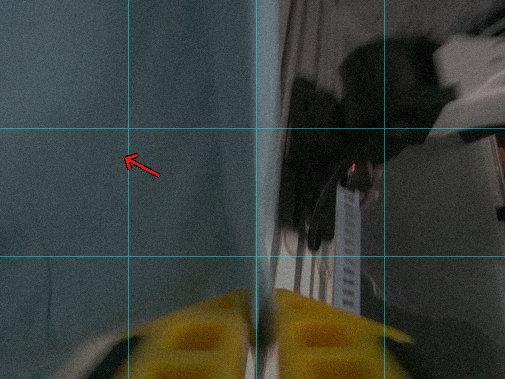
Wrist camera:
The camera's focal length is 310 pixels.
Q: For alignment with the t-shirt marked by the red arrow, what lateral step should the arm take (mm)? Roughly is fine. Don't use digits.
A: one hundred four millimetres to the left
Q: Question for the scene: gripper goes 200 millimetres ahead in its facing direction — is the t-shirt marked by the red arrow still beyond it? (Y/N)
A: N
